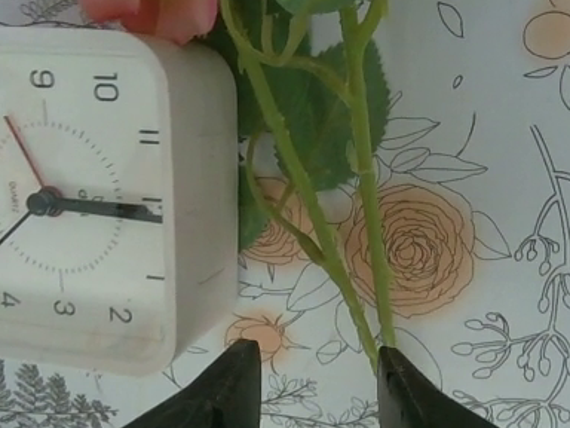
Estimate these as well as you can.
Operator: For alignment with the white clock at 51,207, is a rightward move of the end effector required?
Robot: no
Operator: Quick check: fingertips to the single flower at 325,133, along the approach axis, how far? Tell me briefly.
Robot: Still 5.2 cm.
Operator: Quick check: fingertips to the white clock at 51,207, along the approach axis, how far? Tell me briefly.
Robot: Roughly 2.7 cm ahead of the tips.
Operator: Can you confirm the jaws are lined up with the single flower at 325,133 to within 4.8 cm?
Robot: yes
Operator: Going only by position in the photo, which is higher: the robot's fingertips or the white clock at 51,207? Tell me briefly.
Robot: In the photo, the white clock at 51,207 appears higher than the robot's fingertips.
